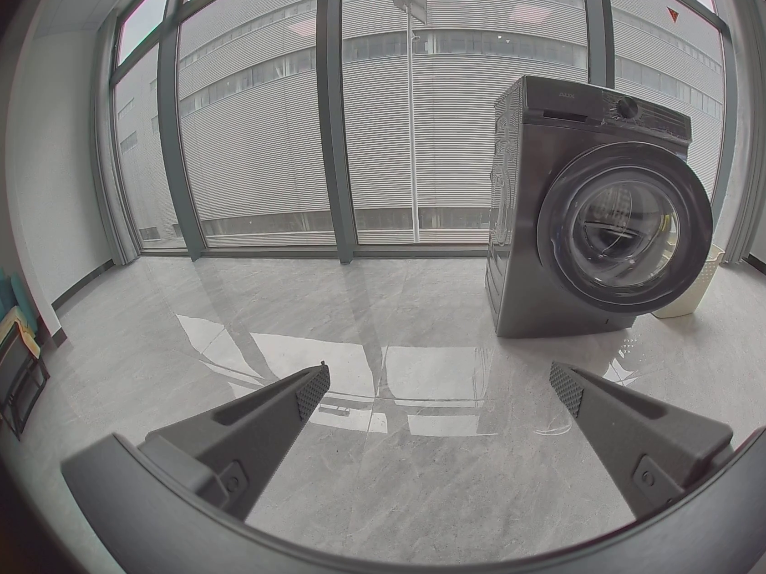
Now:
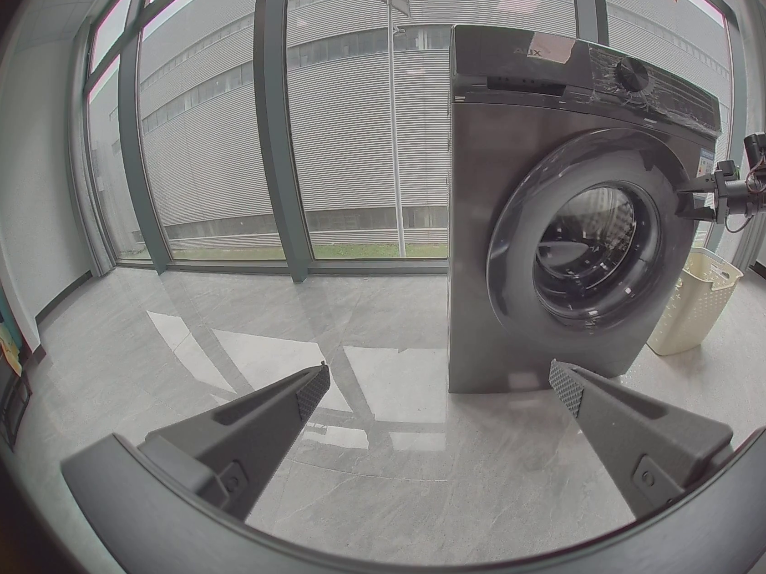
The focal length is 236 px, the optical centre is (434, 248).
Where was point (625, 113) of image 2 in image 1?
[622, 132]
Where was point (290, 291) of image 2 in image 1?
[338, 272]
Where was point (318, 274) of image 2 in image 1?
[363, 257]
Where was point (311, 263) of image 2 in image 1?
[356, 247]
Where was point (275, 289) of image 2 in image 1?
[321, 271]
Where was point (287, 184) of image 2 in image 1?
[341, 175]
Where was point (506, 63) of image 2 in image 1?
[555, 103]
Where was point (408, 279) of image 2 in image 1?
[445, 260]
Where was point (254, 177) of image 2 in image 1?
[306, 168]
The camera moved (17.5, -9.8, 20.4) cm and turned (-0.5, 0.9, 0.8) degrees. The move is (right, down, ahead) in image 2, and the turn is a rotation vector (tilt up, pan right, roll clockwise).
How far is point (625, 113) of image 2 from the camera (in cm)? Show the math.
Same point in image 1: (622, 132)
Lens distortion: too large to triangulate
Estimated depth: about 28.3 cm
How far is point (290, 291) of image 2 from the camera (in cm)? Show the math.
Same point in image 1: (338, 272)
Lens distortion: too large to triangulate
Estimated depth: about 109.7 cm
